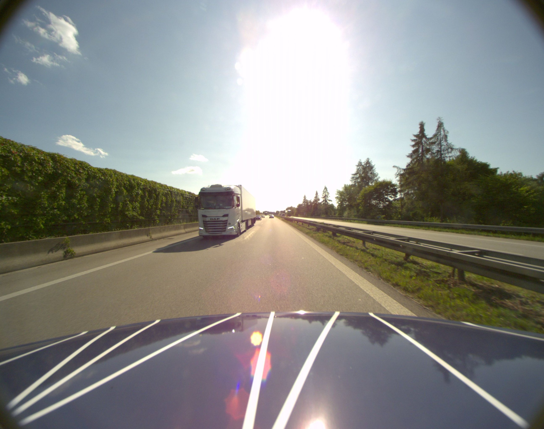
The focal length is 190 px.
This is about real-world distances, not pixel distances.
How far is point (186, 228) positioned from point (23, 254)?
1183 cm

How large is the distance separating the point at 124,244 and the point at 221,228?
5.20m

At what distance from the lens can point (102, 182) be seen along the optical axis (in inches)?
426

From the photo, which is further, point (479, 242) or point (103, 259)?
point (479, 242)

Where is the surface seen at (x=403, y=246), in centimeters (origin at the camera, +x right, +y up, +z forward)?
(741, -167, 1082)

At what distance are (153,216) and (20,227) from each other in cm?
820

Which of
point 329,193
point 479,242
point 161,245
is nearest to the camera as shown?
point 161,245

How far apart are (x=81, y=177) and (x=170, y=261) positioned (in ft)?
23.7

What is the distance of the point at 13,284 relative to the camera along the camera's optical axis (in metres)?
5.26

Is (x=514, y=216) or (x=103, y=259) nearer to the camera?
(x=103, y=259)

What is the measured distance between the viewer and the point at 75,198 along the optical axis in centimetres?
942

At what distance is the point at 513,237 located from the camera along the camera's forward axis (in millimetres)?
14353

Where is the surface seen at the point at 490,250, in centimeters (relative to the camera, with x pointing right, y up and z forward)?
(1120, -177, 986)

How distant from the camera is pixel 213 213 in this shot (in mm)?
12227

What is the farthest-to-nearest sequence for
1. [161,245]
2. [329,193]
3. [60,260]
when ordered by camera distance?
[329,193] → [161,245] → [60,260]

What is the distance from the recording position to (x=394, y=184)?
3252 cm

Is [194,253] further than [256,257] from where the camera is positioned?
Yes

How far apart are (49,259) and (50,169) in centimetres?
418

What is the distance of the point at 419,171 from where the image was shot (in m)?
26.0

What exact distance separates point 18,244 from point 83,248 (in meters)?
2.03

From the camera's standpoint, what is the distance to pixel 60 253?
7.37 metres

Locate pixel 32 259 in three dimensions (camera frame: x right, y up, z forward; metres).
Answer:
(-8.18, -1.46, 6.48)

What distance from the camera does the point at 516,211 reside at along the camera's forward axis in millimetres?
15754
